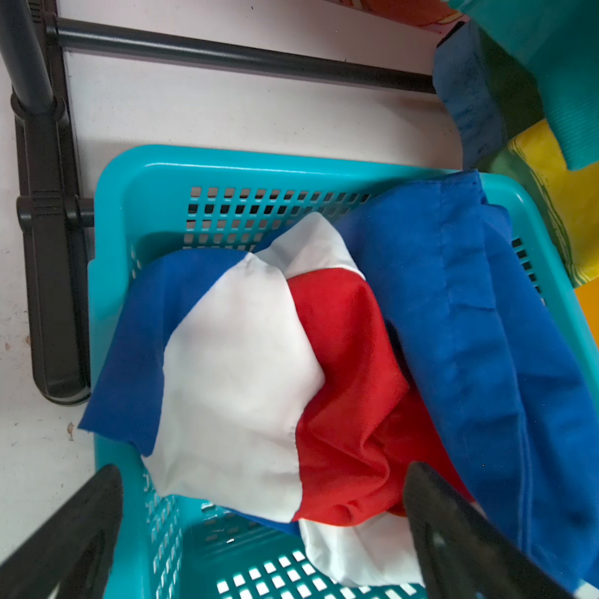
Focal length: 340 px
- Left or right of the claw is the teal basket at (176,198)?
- For the teal basket at (176,198), it's left.
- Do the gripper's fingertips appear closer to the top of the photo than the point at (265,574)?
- Yes.
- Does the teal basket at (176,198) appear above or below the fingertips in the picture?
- In the picture, the teal basket at (176,198) is above the fingertips.
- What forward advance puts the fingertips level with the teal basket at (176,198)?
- Something like 14.4 centimeters.
